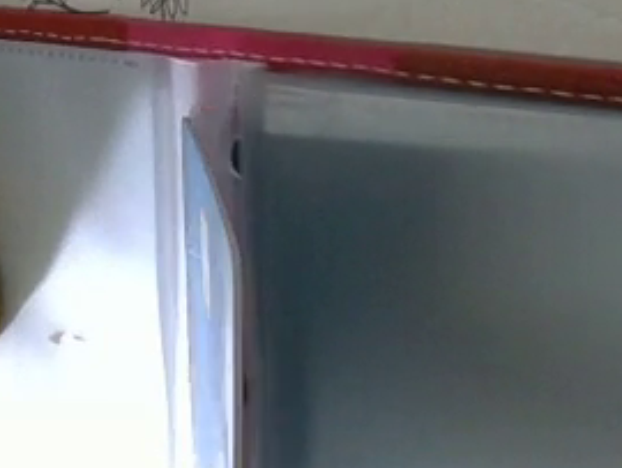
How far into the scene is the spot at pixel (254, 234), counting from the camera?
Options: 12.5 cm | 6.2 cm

12.5 cm

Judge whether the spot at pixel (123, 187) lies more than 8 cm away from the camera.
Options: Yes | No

Yes

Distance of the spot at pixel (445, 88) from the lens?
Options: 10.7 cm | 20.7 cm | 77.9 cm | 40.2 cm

10.7 cm

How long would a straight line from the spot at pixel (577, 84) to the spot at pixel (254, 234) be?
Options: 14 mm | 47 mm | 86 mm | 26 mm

47 mm

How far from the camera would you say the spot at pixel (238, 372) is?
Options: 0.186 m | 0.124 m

0.124 m

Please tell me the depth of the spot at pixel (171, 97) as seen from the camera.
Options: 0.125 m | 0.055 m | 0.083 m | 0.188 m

0.125 m

